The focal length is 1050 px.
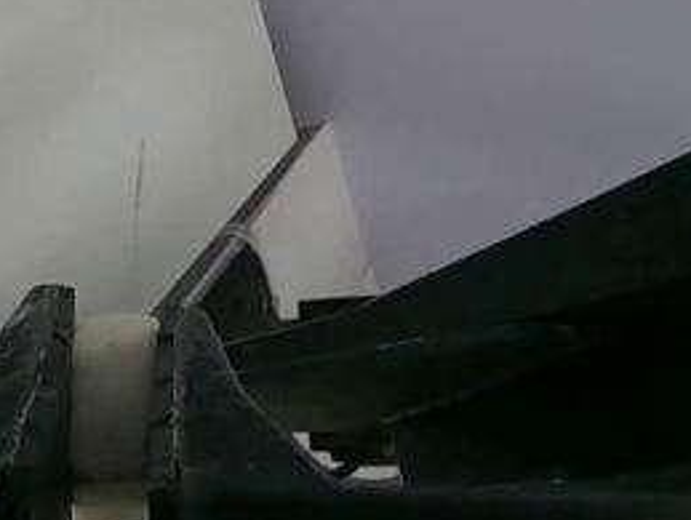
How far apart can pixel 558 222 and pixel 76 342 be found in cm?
8.6

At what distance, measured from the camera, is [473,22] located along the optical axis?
0.771 m

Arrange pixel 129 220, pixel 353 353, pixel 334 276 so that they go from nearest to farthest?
pixel 353 353 → pixel 129 220 → pixel 334 276

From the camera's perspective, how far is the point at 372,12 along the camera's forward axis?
78.6cm

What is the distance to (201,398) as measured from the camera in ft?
0.334

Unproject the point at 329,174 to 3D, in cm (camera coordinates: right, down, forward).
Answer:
(-1.4, -6.7, 82.9)

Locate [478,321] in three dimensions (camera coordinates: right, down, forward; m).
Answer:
(0.020, 0.009, 0.170)

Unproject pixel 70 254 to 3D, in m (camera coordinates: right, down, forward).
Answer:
(-0.138, -0.002, 0.513)

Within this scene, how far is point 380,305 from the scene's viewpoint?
170 millimetres

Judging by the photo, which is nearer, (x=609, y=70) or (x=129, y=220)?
(x=129, y=220)

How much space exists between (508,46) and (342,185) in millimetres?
172

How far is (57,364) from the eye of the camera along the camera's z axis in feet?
0.368

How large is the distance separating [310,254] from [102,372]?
0.658 meters

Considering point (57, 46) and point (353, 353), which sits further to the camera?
point (57, 46)

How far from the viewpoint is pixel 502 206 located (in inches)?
32.86

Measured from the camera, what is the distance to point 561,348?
18.5 centimetres

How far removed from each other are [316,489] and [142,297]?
0.552 meters

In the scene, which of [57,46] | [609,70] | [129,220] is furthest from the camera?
[609,70]

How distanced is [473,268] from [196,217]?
48.2 centimetres

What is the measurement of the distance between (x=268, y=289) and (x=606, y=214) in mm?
536

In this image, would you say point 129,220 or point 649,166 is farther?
point 649,166

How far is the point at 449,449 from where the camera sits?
0.695ft

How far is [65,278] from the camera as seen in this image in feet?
1.661
